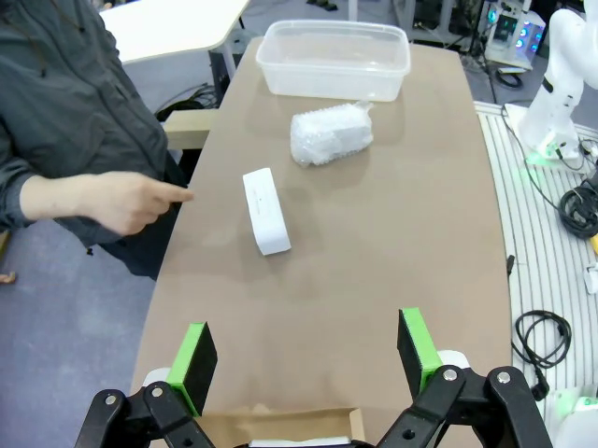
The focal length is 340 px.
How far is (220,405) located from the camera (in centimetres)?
44.8

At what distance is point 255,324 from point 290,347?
65 mm

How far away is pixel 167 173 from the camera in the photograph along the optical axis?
763 millimetres

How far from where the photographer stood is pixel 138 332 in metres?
1.439

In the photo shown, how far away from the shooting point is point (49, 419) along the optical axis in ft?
3.951

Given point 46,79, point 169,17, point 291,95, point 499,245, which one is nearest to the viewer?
point 46,79

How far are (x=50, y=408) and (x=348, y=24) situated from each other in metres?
2.077

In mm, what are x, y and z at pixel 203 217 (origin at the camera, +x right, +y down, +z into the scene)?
(-179, -21, 600)

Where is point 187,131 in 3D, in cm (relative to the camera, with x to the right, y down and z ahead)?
(-58.9, -50.5, 163.2)

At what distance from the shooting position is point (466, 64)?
221.0 cm

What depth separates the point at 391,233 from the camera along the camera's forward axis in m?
0.562

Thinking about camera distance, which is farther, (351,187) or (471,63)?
(471,63)

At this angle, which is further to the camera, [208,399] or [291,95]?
[291,95]

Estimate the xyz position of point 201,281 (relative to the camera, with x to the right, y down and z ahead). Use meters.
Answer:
(-0.167, 0.087, 0.543)

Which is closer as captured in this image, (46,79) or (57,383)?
(46,79)

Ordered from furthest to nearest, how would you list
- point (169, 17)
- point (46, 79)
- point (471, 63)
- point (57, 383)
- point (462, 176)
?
point (471, 63), point (57, 383), point (169, 17), point (462, 176), point (46, 79)

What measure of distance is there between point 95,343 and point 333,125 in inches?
61.32

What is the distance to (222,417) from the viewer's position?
443mm

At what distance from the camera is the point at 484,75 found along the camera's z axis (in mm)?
2167

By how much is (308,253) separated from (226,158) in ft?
0.874

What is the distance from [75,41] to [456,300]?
2.549ft

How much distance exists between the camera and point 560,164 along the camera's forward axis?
2.491ft

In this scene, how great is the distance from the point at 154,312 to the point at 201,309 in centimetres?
8.5
